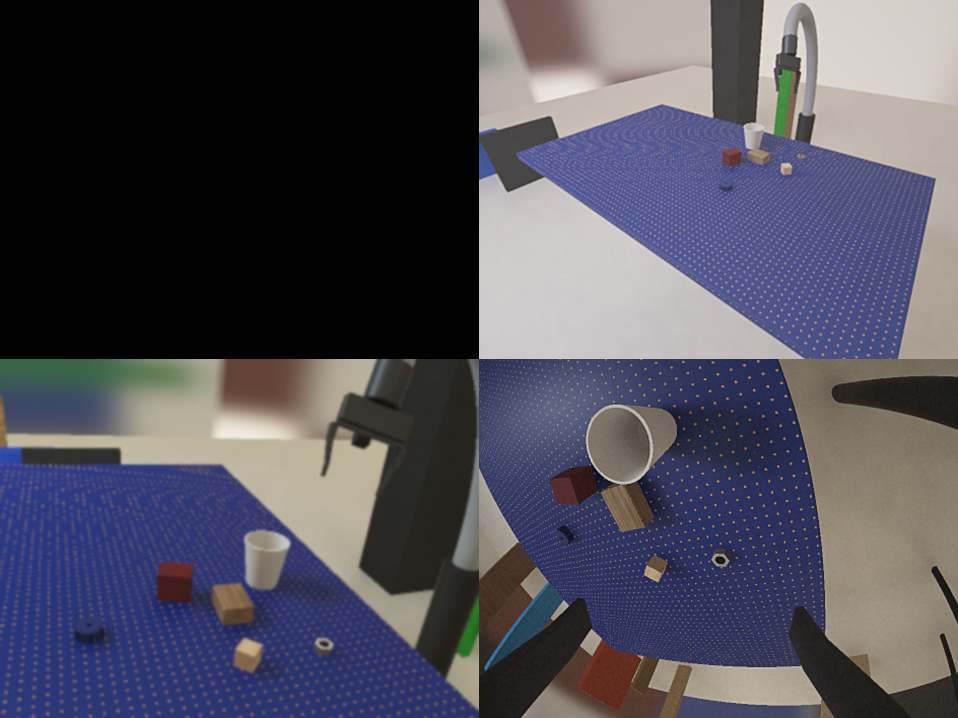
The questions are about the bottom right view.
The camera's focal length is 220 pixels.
the cube at <656, 568> range from camera: 38.0 cm
the block at <627, 506> range from camera: 30.7 cm
the nut at <720, 560> range from camera: 36.3 cm
the cup at <628, 440> range from camera: 25.3 cm
pixel <585, 539> range from camera: 42.7 cm
pixel <687, 476> range from camera: 29.5 cm
